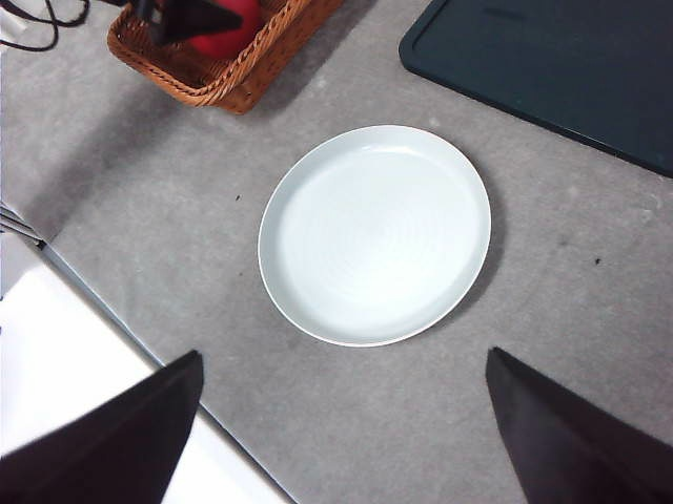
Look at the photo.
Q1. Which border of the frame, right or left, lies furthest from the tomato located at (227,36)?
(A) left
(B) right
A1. (B)

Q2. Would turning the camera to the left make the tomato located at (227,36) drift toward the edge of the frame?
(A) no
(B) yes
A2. (A)

